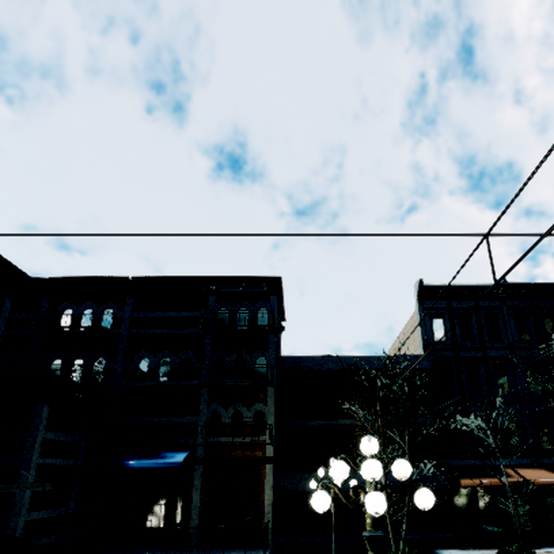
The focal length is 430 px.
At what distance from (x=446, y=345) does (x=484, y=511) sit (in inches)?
337

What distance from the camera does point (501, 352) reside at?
23.3 m

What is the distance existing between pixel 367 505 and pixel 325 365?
59.7ft

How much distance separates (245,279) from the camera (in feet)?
72.8

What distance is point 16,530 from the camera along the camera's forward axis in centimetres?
1375

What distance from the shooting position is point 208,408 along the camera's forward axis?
65.1ft

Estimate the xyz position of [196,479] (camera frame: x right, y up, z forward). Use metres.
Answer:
(-3.29, -8.68, 18.45)

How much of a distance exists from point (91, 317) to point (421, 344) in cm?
1732

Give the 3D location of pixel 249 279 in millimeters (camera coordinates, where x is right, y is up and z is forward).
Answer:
(-1246, -233, 22168)

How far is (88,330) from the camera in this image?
20.9 metres

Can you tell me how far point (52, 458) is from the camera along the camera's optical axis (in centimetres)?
1591

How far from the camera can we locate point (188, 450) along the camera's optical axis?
60.8ft

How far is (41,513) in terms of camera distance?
1521cm

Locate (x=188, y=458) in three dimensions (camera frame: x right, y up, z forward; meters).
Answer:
(-3.72, -7.96, 19.00)

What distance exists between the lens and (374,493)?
14.8 ft
